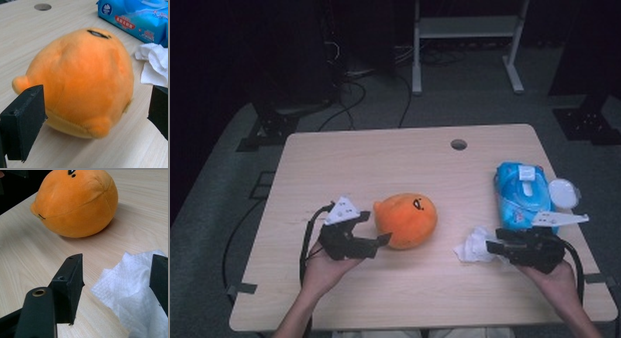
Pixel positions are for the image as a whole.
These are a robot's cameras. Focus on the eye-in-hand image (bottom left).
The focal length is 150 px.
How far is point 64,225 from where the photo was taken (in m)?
0.228

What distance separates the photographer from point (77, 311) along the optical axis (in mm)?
184

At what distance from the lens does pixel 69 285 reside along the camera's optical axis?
72mm

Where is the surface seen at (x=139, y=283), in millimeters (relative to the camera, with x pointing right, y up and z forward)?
(50, -26, 131)

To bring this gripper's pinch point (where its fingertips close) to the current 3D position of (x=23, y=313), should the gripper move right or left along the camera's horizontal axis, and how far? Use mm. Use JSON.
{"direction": "left", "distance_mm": 44}

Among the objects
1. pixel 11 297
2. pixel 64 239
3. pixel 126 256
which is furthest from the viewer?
pixel 64 239

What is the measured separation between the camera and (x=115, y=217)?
11.08 inches

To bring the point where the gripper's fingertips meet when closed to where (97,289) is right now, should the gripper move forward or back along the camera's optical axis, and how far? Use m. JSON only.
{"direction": "forward", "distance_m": 0.070}

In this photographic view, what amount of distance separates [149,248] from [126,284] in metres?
0.087

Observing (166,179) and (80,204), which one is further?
(166,179)

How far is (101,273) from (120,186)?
0.254m

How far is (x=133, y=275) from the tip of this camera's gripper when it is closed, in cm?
3.9

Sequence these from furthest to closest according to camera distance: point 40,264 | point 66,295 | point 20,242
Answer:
point 20,242
point 40,264
point 66,295

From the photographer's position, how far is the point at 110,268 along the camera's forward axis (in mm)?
207

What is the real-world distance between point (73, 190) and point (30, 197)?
413mm

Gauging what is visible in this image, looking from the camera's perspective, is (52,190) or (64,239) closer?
(52,190)

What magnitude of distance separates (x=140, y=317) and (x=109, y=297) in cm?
5.2

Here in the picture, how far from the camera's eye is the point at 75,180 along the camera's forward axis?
20.4 cm

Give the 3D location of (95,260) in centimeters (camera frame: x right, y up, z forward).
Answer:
(1.8, -0.9, 22.9)

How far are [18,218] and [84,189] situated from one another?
12.69 inches

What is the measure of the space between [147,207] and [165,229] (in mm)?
72

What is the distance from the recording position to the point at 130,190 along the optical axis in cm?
33.2

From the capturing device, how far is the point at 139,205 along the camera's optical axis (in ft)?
0.916

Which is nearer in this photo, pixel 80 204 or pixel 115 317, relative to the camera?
pixel 115 317

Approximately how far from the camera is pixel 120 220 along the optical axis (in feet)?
0.888

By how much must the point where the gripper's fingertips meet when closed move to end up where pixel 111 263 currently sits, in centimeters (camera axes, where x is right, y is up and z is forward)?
(1.7, -0.5, 10.2)

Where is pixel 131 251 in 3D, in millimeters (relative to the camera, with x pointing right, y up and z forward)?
(68, 4, 212)
